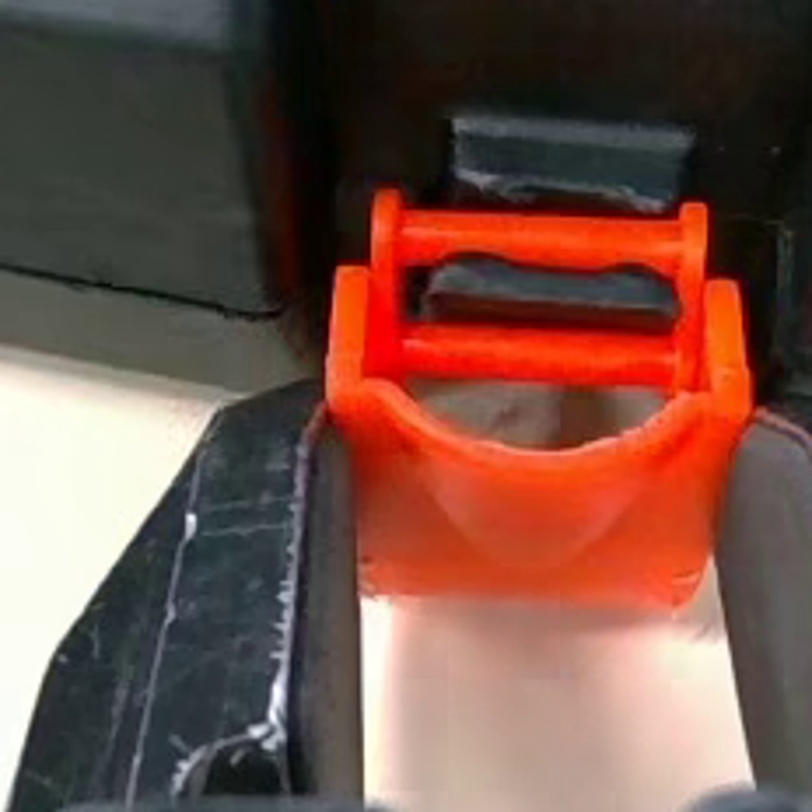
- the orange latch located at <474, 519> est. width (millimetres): 30
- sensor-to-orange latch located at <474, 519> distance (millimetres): 102
